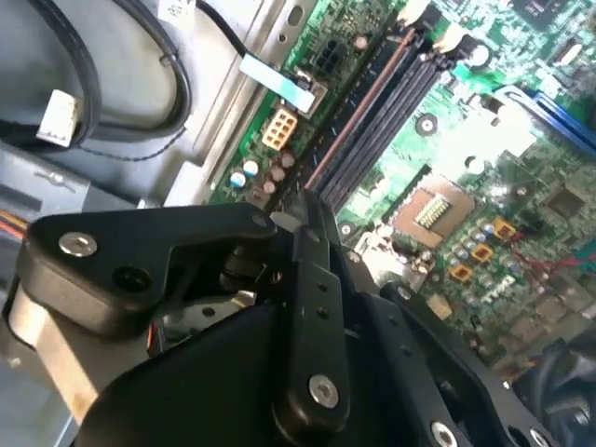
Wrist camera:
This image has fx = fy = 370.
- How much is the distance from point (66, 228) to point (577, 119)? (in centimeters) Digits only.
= 23.3
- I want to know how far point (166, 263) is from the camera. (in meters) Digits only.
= 0.077
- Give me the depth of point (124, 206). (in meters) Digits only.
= 0.213
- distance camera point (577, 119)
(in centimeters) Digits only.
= 19.1
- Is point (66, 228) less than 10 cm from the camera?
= Yes
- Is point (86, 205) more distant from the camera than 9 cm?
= Yes
